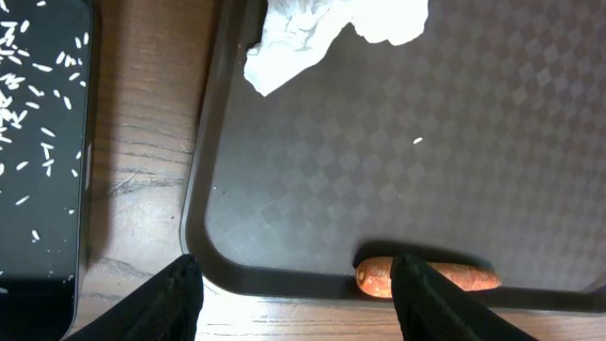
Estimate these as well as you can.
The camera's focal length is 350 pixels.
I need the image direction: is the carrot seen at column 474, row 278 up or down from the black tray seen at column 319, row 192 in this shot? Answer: down
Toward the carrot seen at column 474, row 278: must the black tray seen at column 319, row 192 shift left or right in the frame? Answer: right
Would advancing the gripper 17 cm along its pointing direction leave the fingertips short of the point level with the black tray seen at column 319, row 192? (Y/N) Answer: N
